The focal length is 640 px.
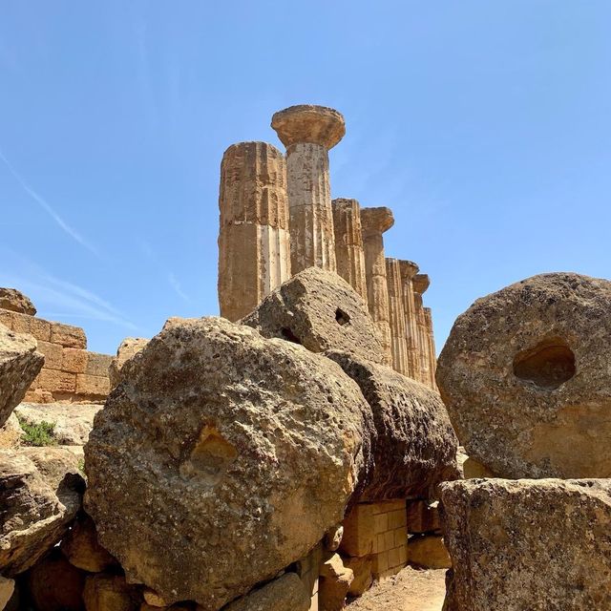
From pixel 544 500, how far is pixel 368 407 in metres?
1.37

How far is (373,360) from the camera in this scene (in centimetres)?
525

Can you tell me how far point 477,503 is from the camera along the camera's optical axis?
8.35ft

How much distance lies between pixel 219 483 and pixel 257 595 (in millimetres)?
516

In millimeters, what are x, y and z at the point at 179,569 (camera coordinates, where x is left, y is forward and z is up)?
(548, 2771, -1152)

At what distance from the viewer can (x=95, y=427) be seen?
3.12 m

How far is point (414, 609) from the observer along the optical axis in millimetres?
4055

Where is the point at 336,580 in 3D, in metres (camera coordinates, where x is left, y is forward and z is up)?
(-0.18, 3.73, -1.62)

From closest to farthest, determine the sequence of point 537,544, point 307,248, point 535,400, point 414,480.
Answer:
point 537,544 → point 535,400 → point 414,480 → point 307,248

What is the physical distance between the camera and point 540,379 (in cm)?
387

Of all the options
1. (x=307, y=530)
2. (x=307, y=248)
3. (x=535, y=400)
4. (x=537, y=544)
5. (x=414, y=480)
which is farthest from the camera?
(x=307, y=248)

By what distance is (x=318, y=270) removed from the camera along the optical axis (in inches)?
204

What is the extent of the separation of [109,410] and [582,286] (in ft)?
9.12

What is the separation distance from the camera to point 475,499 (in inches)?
101

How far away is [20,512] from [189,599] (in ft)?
2.68

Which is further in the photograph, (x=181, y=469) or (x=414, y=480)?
(x=414, y=480)

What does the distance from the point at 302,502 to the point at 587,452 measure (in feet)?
5.67

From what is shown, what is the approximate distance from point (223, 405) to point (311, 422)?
412 millimetres

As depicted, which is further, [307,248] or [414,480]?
[307,248]

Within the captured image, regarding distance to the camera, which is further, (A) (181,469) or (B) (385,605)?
(B) (385,605)

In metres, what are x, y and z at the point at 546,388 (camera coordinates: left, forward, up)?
(-1.42, 3.73, -0.49)

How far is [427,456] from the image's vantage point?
4.61 m

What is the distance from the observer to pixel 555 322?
373cm
